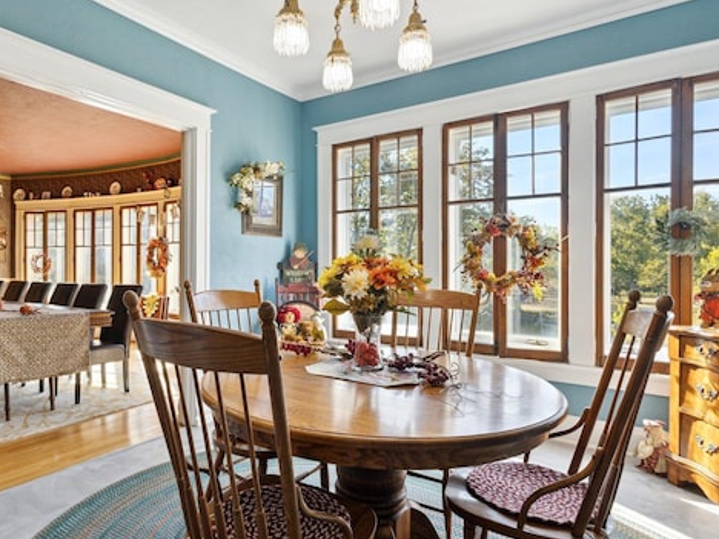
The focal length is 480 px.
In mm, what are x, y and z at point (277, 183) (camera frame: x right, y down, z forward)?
(-749, -772, 4235)

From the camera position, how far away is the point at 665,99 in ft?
10.6

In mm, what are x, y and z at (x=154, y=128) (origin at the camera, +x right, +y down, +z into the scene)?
(-2337, -1606, 5234)

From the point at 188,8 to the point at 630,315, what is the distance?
306 centimetres

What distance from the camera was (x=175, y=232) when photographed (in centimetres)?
682

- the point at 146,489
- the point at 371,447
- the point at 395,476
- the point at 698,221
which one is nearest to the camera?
the point at 371,447

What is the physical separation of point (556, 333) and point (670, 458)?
99 centimetres

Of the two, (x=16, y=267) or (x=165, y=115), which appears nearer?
(x=165, y=115)

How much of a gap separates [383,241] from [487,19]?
1814mm

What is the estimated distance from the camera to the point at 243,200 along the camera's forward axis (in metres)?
3.83

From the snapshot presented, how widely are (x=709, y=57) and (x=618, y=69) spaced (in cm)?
46

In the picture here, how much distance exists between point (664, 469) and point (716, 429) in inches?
18.9

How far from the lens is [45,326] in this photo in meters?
3.46

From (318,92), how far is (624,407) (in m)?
3.91

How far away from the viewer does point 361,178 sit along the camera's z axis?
4.34 metres

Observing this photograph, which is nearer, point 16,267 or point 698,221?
point 698,221

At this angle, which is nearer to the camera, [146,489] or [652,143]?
[146,489]

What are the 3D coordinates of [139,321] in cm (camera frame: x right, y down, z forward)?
(-53, 13, 110)

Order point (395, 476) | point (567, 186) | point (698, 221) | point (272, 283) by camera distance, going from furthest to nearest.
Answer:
point (272, 283), point (567, 186), point (698, 221), point (395, 476)

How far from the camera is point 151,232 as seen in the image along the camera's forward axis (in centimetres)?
701

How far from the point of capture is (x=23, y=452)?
282 cm

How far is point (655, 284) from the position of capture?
324cm

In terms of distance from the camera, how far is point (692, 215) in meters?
2.99
